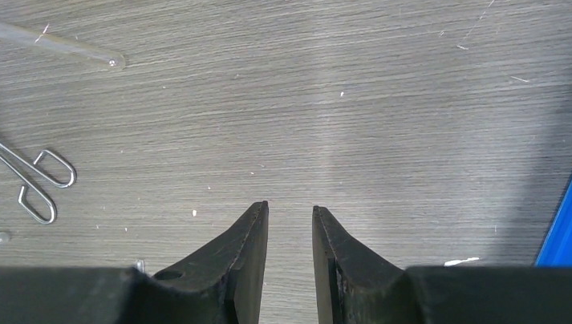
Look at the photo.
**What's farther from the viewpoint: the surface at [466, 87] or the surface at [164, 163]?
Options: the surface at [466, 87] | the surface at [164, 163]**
the surface at [164, 163]

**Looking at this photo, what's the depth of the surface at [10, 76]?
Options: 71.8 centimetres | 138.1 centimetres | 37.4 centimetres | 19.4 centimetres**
37.4 centimetres

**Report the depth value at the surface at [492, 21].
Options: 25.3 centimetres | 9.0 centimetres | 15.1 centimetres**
25.3 centimetres

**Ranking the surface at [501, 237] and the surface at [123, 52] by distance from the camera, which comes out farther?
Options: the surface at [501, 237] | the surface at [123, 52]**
the surface at [123, 52]

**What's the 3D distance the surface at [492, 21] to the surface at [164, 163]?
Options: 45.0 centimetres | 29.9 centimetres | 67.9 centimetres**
29.9 centimetres

